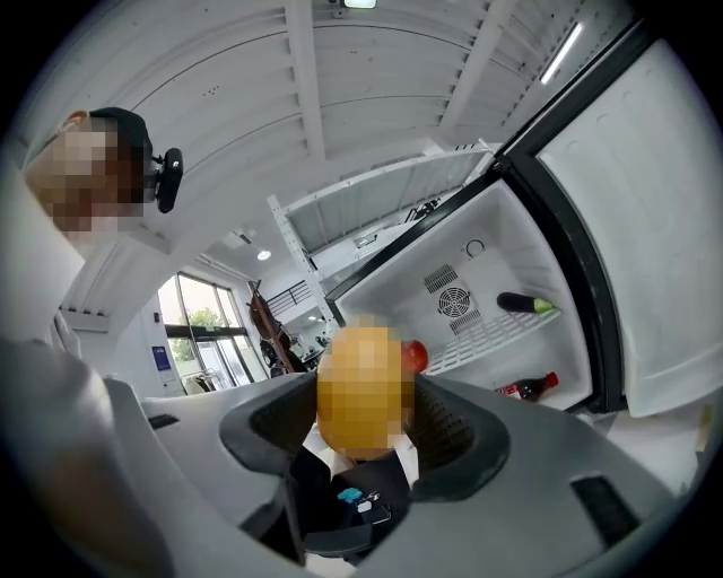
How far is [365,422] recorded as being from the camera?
0.255 feet

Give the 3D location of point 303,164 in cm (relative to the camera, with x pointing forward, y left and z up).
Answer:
(152.1, 61.8, 132.0)

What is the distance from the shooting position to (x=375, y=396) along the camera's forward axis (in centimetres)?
8.2

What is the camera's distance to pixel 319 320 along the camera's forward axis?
19.518ft

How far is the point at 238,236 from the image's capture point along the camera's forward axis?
409.8 centimetres

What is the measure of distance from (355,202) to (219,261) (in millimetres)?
5473

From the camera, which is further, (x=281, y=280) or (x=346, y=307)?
(x=281, y=280)

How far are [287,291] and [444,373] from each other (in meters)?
6.763

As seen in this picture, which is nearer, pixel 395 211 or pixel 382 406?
pixel 382 406

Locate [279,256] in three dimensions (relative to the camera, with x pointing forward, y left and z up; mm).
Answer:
(6134, 3154, 1238)

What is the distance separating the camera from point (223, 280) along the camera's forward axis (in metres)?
5.055

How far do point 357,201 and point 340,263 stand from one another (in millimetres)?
564

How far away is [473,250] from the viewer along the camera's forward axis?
38.7cm

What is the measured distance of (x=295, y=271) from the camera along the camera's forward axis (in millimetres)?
6413

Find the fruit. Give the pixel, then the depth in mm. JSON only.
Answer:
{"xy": [363, 384], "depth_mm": 84}

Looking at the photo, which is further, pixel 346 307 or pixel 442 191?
pixel 442 191

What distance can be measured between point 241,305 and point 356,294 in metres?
6.820

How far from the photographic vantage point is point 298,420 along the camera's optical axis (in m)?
0.072
